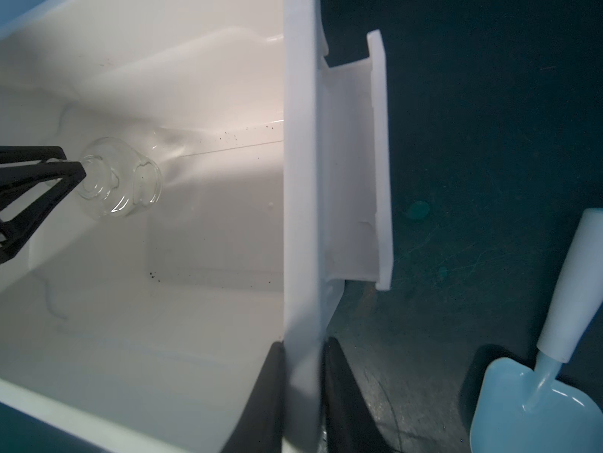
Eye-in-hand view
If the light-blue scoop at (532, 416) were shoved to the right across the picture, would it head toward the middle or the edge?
the edge
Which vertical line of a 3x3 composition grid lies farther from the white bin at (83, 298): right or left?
right
